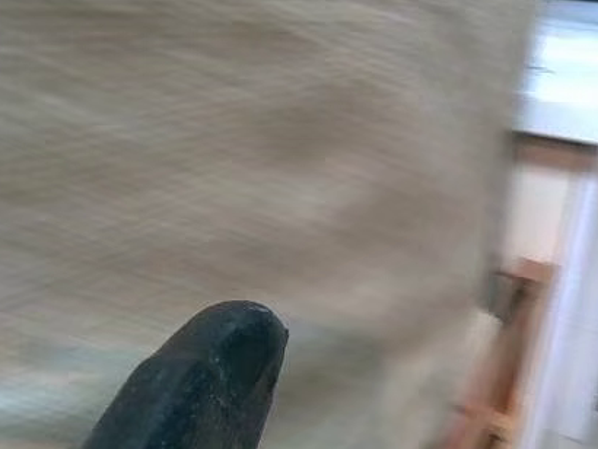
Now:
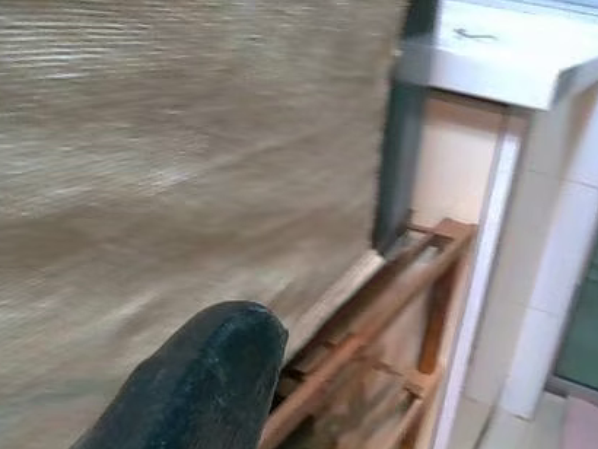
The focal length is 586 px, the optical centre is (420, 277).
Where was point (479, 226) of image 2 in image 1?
[554, 265]
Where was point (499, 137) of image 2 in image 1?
[571, 175]
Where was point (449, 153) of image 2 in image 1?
[526, 195]
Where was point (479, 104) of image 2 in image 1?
[555, 145]
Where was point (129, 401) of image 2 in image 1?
on the gripper
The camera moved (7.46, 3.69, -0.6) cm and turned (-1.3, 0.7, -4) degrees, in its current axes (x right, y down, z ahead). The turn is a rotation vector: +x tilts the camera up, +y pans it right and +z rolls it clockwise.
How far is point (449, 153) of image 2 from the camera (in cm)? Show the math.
Same point in image 1: (526, 195)
Lens distortion: small
With the camera's turn undone = (526, 195) rotated by (1.3, -0.7, 4) degrees = (525, 189)
Shift in x = 525 − 449 = 76 px
Pixels from centre = 525 − 420 = 105 px
Depth = (focal length × move right − pixels from centre × move ahead) ÷ shift = (586 × 7.46 − 105 × (-0.6)) ÷ 76 = (4371.56 − (-63)) ÷ 76 = 4434.56 ÷ 76 = 58.3 cm
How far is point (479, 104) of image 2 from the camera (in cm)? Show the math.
Same point in image 1: (555, 145)
Lens distortion: small
With the camera's turn undone = (555, 145) rotated by (1.3, -0.7, 4) degrees = (558, 141)
Shift in x = 558 − 479 = 79 px
Pixels from centre = 558 − 420 = 138 px
Depth = (focal length × move right − pixels from centre × move ahead) ÷ shift = (586 × 7.46 − 138 × (-0.6)) ÷ 79 = (4371.56 − (-82.8)) ÷ 79 = 4454.36 ÷ 79 = 56.4 cm
